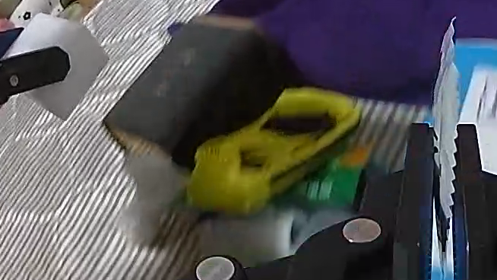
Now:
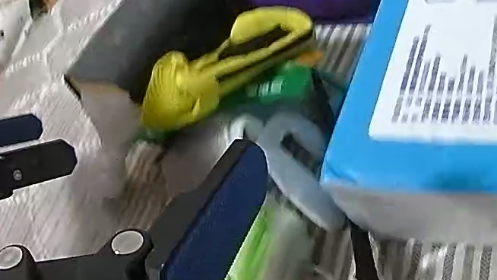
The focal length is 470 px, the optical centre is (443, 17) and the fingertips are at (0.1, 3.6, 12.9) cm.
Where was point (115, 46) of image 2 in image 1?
[157, 99]
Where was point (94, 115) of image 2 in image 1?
[134, 172]
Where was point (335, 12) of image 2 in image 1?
[378, 89]
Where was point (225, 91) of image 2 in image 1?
[275, 191]
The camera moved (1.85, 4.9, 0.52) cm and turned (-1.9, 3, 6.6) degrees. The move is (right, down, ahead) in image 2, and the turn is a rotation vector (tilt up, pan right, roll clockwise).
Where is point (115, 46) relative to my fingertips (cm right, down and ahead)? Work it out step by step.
Match in image 1: (157, 99)
Lens distortion: too large to triangulate
Depth ≈ 25.0 cm
Right of the camera ≈ -21.2 cm
Down from the camera ≈ 1.8 cm
Offset = (right, down, depth) − fingertips = (-21.2, 1.8, 25.0) − (0.1, 3.6, 12.9) = (-21.3, -1.8, 12.1) cm
Would closing now pinch that exact spot? no
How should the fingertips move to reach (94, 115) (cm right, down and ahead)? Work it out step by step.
Match in image 1: (134, 172)
Lens distortion: too large to triangulate
Depth ≈ 21.6 cm
Right of the camera ≈ -20.5 cm
Down from the camera ≈ 5.8 cm
Offset = (right, down, depth) − fingertips = (-20.5, 5.8, 21.6) − (0.1, 3.6, 12.9) = (-20.6, 2.2, 8.7) cm
Would closing now pinch that exact spot? no
